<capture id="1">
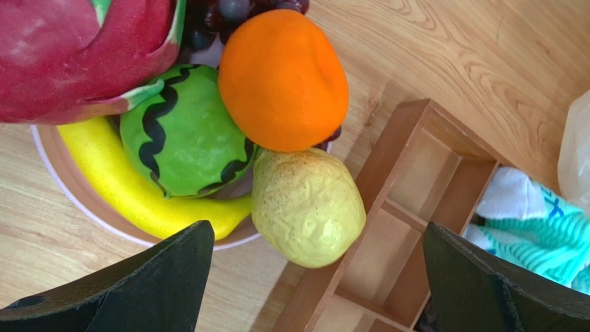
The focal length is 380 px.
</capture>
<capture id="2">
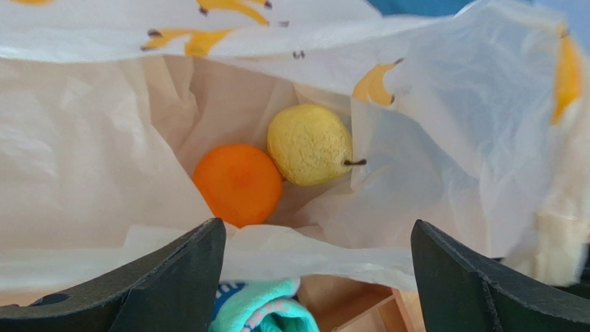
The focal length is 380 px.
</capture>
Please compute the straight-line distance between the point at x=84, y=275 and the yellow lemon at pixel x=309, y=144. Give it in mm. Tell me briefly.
That's roughly 181 mm.
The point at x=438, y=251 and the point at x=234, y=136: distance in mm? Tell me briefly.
They're about 269 mm apart.
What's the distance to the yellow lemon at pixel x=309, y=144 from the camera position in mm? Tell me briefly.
That's 310 mm.
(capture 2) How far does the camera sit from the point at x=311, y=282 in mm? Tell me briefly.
About 368 mm.
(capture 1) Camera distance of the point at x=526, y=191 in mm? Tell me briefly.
The point at x=526, y=191 sits about 301 mm away.
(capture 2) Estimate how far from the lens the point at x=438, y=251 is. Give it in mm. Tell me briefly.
About 113 mm from the camera.
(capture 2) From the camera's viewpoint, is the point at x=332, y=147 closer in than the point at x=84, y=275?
No
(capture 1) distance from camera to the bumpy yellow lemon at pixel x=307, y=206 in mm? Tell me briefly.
The camera is 220 mm from the bumpy yellow lemon at pixel x=307, y=206.
